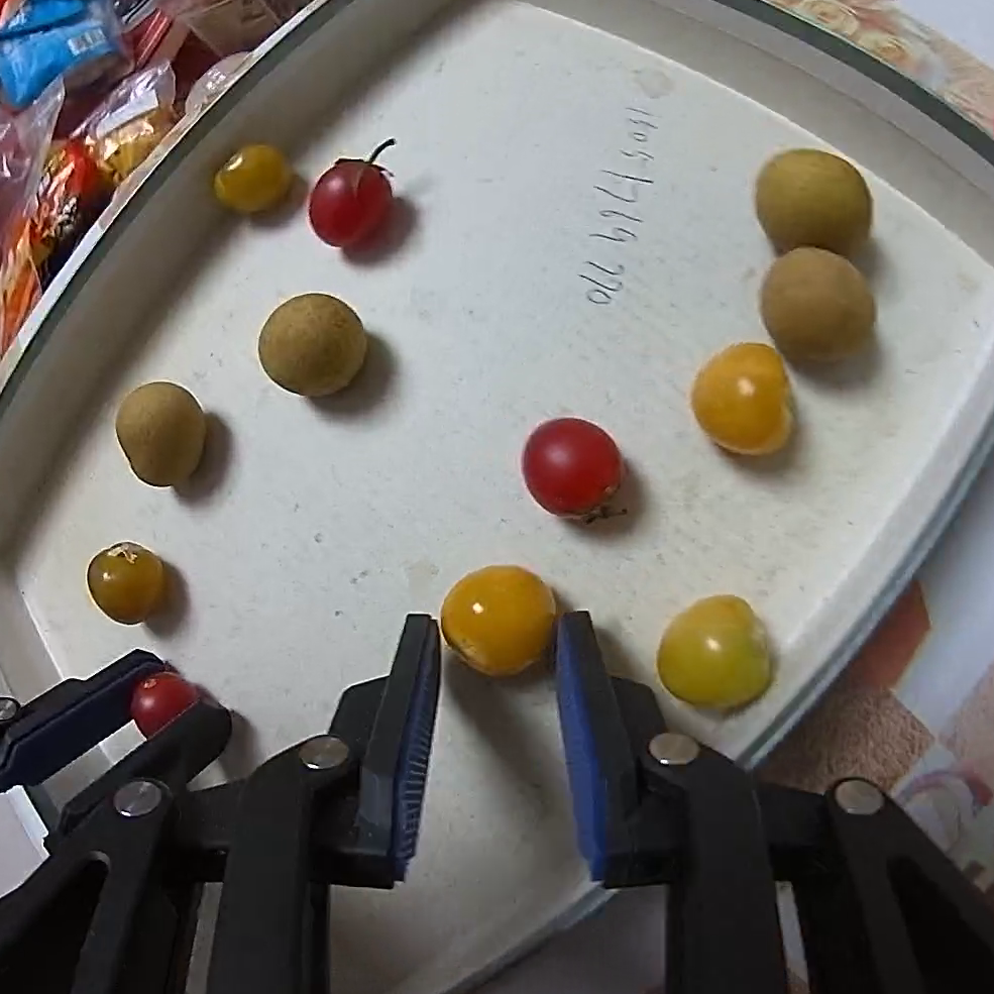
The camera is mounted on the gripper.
<question>Nudging the red cherry tomato at (163, 697) so it sits nearer the image's vertical centre line means moving it which way, right or left?</question>
<answer>right</answer>
<question>If the robot was trying to centre the red cherry tomato at (163, 697), did its aim overshoot to the right?</question>
<answer>yes</answer>
<question>If each object's y is its pixel distance from the top edge of the image, which is farther from zero, the small red tomato at (572, 465) or the red cherry tomato at (163, 697)?</question>
<answer>the red cherry tomato</answer>
